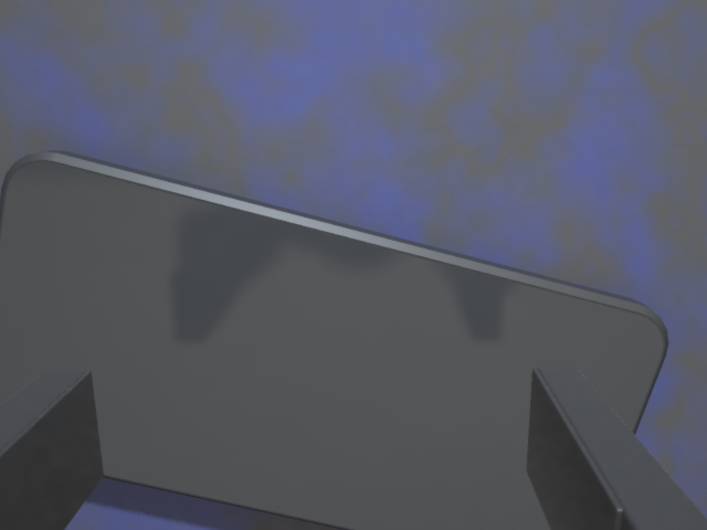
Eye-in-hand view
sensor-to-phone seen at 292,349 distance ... 142mm
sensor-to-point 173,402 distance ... 146mm
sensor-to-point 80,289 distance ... 140mm
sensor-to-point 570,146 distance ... 137mm
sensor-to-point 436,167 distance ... 139mm
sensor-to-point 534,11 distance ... 131mm
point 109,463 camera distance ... 150mm
